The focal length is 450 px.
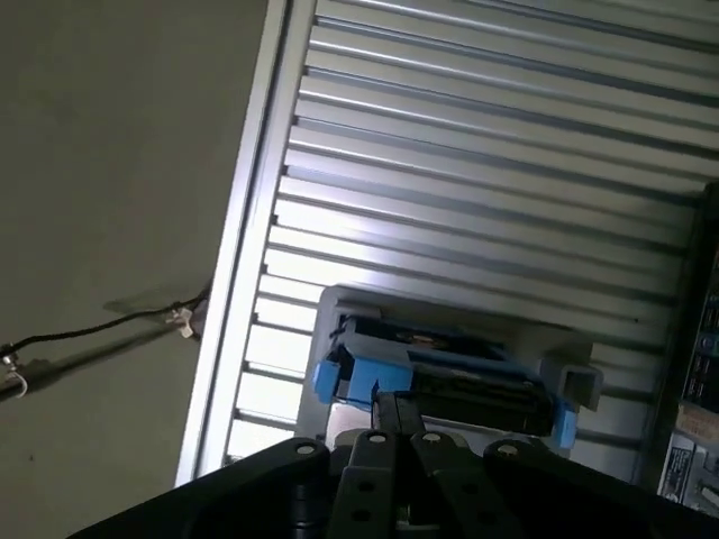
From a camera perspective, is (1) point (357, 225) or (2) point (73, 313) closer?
(1) point (357, 225)

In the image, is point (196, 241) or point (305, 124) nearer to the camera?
point (305, 124)

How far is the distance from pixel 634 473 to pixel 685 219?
0.672 feet

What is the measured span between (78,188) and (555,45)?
115.0 centimetres

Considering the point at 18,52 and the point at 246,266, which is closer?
the point at 246,266

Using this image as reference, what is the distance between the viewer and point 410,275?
1.146 feet

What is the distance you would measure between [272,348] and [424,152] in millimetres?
195

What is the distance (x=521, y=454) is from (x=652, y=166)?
1.070ft

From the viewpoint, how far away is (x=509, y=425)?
198 millimetres

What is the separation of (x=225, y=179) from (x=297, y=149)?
2.665 ft

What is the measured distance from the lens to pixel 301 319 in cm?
35.1

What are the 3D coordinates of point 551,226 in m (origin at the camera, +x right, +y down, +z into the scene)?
(0.150, -0.039, 0.345)

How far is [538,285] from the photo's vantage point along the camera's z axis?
0.347 meters

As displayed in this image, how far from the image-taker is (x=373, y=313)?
334mm

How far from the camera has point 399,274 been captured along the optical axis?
34.9 centimetres

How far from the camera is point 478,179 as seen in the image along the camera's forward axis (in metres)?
0.346

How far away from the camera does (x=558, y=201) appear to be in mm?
345

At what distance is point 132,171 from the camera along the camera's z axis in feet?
3.625

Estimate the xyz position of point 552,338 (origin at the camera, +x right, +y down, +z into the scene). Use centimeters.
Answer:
(15.0, 4.9, 34.5)

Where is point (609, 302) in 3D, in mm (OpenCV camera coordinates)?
(197, 21, 346)

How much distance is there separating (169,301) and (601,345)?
1.012 m
